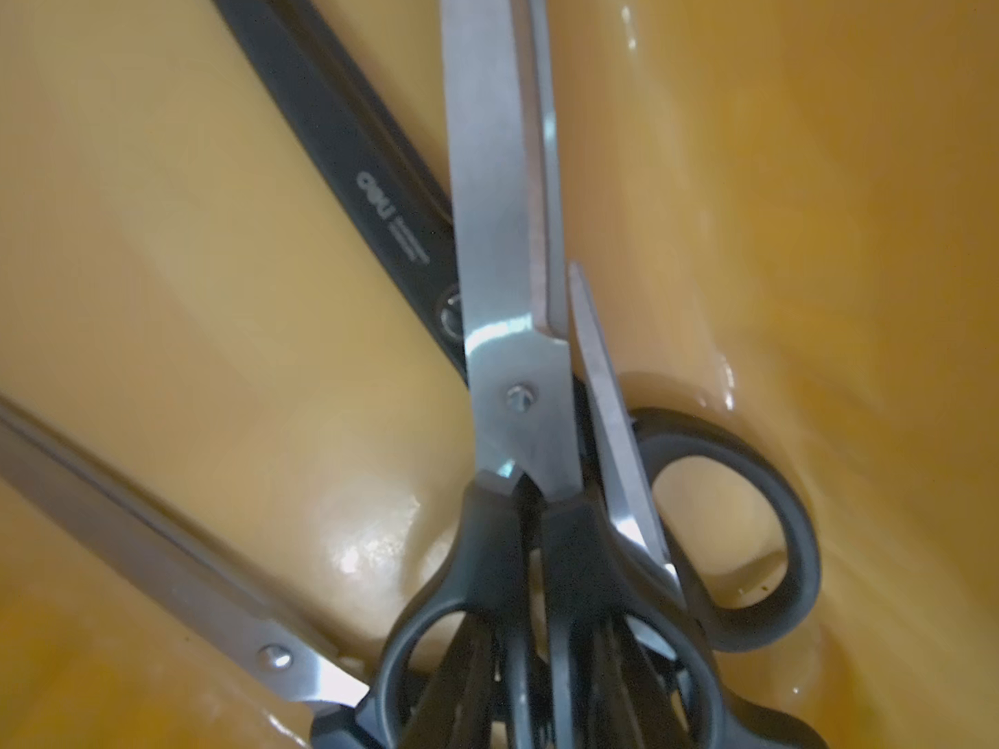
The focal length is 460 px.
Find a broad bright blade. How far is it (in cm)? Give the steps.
Position in the image: (88, 501)
Endpoints: (104, 561), (147, 503)
Span in the image = sqrt((147 - 104)^2 + (561 - 503)^2) = 72 px
Physical span: about 1.4 cm
Depth = focal length * physical span / span in the image = 460 * 1.4 / 72 = 8.9 cm
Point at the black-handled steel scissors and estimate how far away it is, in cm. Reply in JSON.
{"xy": [385, 187], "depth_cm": 7.1}
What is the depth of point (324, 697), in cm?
10.6
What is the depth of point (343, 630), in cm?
10.7
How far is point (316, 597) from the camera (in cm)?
10.3
